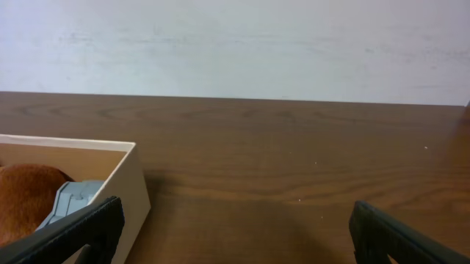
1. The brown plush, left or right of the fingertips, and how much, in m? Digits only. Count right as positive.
-0.201
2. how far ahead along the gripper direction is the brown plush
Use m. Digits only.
0.119
